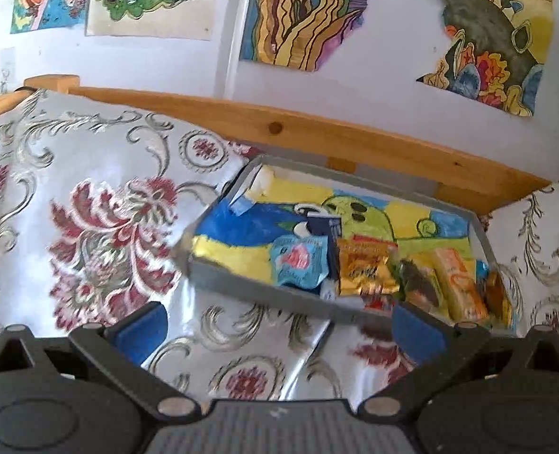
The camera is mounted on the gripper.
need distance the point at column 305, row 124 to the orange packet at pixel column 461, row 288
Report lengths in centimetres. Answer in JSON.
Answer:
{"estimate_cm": 31.4}
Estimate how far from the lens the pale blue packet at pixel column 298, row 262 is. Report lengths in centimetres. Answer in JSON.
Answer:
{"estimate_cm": 37.3}
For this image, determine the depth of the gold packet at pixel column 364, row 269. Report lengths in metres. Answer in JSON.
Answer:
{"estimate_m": 0.354}
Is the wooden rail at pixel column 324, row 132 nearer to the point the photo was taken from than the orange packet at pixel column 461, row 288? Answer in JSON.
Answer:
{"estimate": false}
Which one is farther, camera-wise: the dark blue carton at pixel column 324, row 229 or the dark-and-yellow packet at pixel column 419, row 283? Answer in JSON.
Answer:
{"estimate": "dark blue carton"}
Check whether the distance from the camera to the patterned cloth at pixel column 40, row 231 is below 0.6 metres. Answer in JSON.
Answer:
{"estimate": true}
